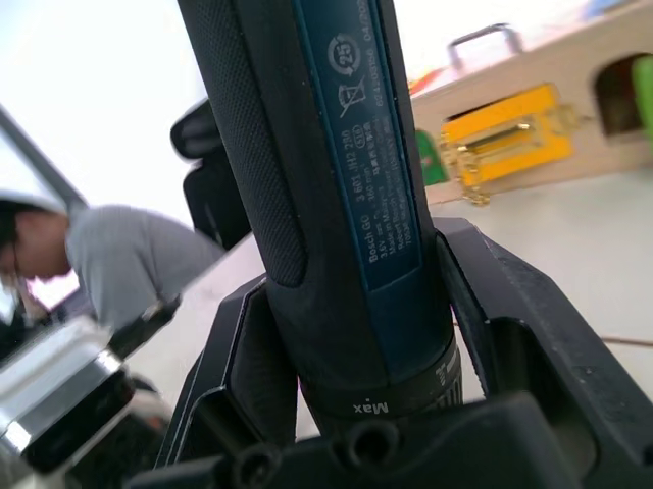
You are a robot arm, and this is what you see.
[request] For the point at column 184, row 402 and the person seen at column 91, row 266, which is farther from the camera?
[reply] The person seen at column 91, row 266 is further.
